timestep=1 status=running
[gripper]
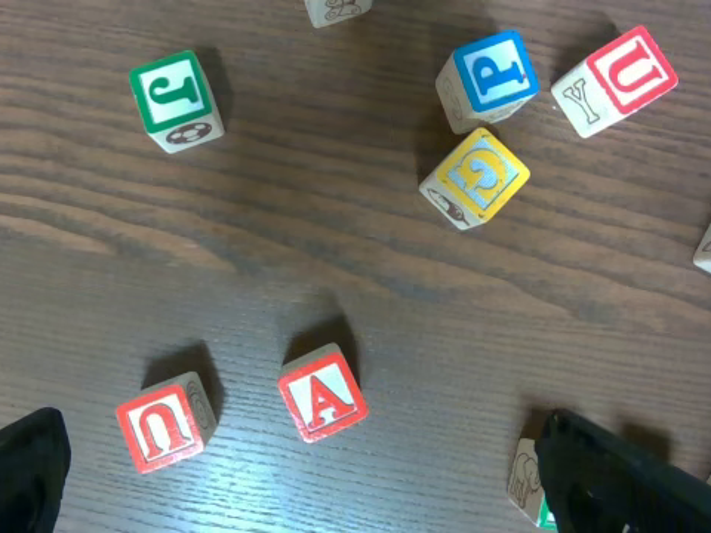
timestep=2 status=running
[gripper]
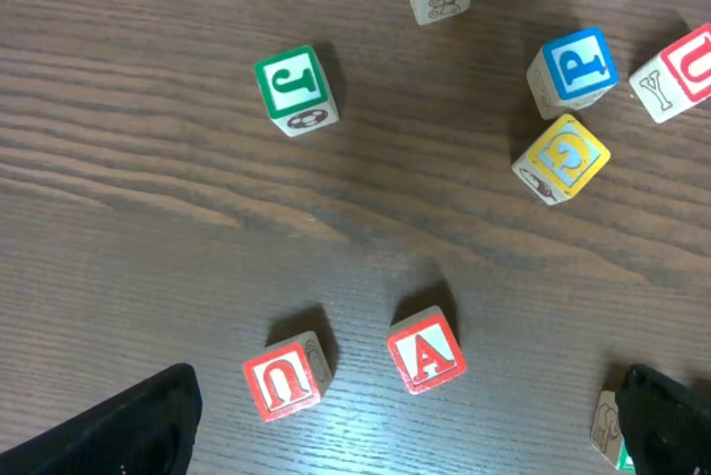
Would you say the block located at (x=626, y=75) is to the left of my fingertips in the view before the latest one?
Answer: No.
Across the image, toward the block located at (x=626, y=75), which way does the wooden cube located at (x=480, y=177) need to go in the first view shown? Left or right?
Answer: Right.
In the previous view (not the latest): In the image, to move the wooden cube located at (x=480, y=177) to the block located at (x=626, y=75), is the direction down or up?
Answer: Up.
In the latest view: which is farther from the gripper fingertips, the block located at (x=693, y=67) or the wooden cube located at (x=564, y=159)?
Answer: The block.
